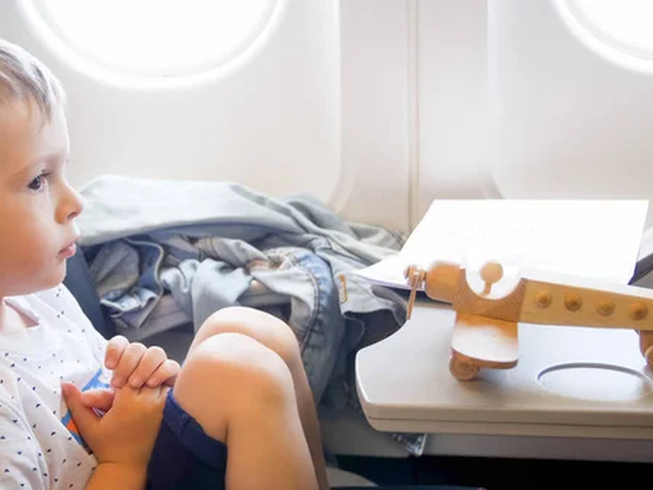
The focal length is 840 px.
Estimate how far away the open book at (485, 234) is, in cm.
95.0
